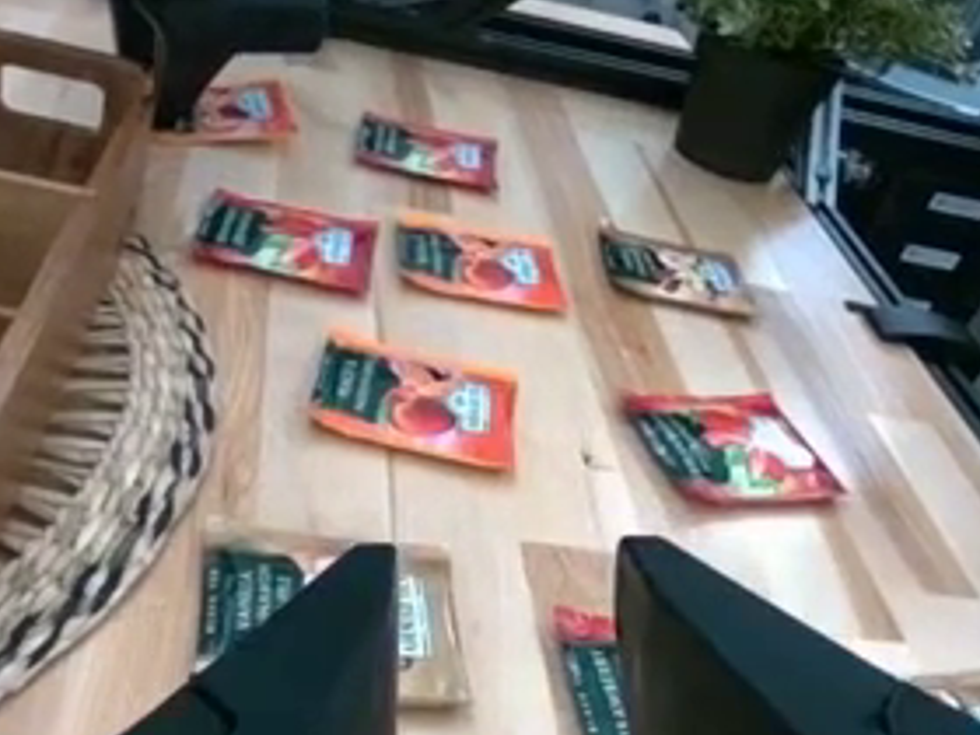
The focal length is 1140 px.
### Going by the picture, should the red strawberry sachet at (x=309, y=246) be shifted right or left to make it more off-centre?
Left

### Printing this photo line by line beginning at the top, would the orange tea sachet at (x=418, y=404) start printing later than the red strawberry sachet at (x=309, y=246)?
Yes

